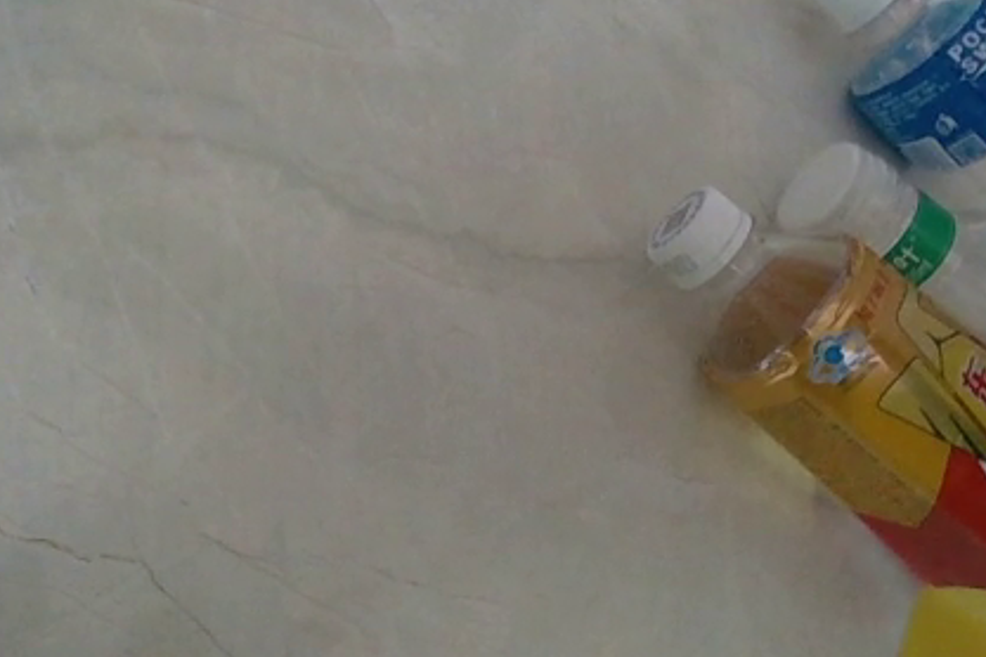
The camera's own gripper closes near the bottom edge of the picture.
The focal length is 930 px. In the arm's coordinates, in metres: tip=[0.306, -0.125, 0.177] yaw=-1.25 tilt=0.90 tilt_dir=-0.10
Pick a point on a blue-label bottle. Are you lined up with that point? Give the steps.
Blue-label bottle: at (949, 76)
Spot straight below the gripper: (137, 635)
Offset right in the picture ≈ 0.268 m
Offset up in the picture ≈ 0.195 m
Picture right, in the arm's axes = (cos(yaw), sin(yaw)) = (cos(-1.25), sin(-1.25)) = (0.315, -0.949)
Picture up, in the arm's axes = (-sin(yaw), cos(yaw)) = (0.949, 0.315)
Move = offset right × picture right + offset up × picture up = 0.268 × (0.315, -0.949) + 0.195 × (0.949, 0.315) = (0.269, -0.193) m
Target = tip + move = (0.306, -0.125) + (0.269, -0.193) = (0.575, -0.318) m
Length of the move = √(0.269² + (-0.193)²) = 0.331 m
Lined up (within 0.02 m)? 0.331 ≥ 0.02, so no
